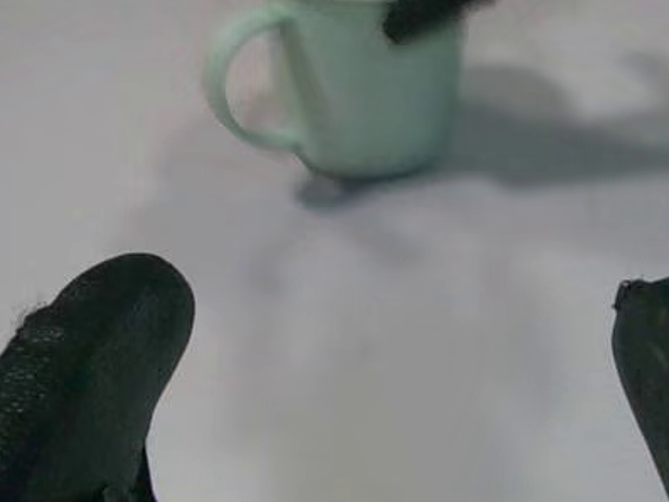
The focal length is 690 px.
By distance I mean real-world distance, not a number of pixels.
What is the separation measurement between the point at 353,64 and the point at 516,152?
92mm

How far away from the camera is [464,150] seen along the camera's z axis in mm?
298

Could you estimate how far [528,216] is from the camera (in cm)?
26.6

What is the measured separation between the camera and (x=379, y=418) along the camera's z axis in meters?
0.221

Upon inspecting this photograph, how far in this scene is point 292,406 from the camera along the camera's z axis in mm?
229

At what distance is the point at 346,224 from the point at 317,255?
0.019 metres

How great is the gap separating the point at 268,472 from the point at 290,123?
0.133m

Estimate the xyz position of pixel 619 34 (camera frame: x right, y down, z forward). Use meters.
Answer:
(0.142, -0.108, 0.339)

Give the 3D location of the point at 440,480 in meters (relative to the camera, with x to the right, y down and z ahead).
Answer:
(0.031, 0.068, 0.205)

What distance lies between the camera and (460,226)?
0.269 m

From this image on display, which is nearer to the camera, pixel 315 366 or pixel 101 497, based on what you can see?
pixel 101 497

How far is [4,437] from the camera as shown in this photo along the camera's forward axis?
0.204 feet

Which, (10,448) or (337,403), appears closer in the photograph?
(10,448)

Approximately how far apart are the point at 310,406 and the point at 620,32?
0.247 metres

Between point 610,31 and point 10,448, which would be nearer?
point 10,448

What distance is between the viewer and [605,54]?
33.0 centimetres

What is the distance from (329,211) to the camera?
287mm

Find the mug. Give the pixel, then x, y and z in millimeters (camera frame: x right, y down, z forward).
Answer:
[349, 83], at (5, -59, 243)
